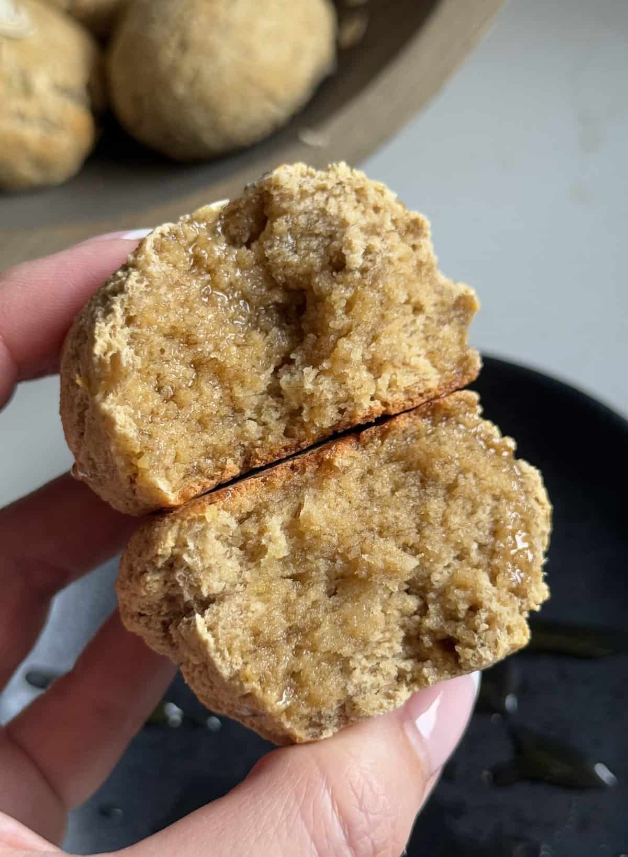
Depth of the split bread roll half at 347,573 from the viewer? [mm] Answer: 174mm
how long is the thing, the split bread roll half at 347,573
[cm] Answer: 6.3cm
